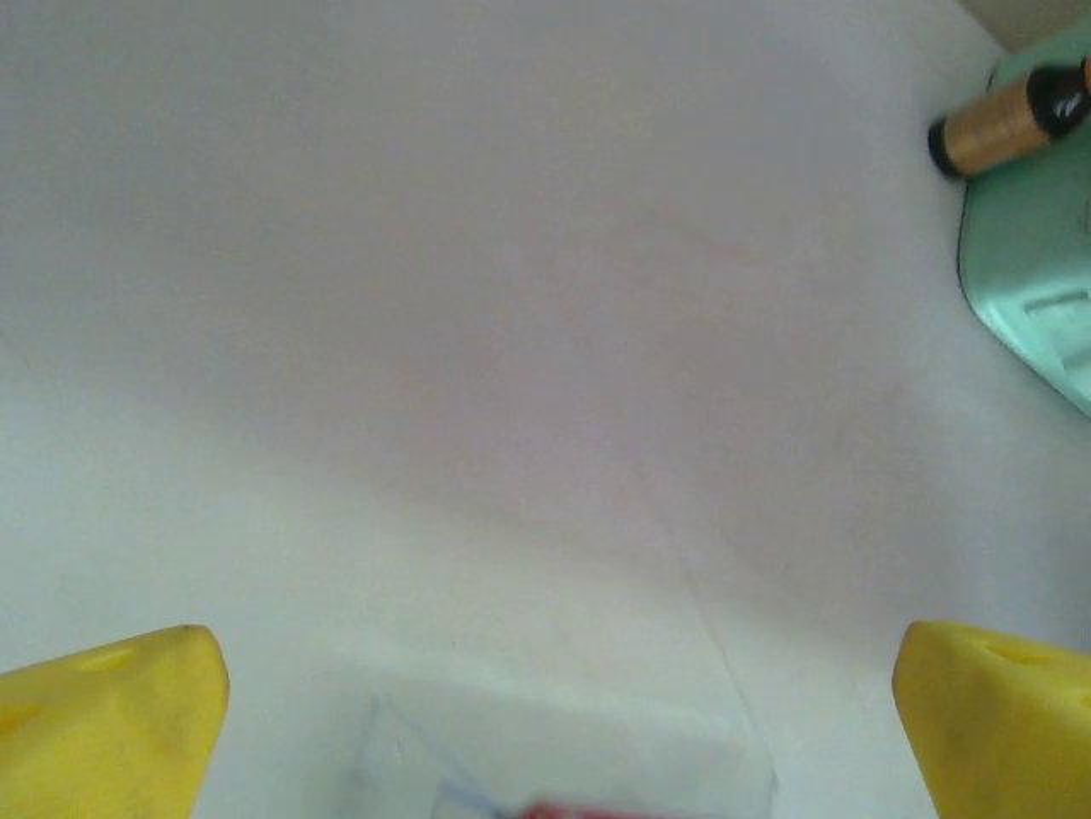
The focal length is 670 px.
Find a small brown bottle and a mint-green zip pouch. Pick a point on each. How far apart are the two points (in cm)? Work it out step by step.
Small brown bottle: at (1006, 123), depth ≈ 39.3 cm
Mint-green zip pouch: at (1040, 289), depth ≈ 39.6 cm
Difference in the image plane ≈ 10.0 cm
Depth difference = 39.6 - 39.3 = 0.3 cm
Straight-line distance = √(difference in the image plane² + depth difference²) = √(10.0² + 0.3²) = 10.0 cm
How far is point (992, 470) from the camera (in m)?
0.425
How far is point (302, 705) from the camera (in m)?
0.218
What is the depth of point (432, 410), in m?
0.251
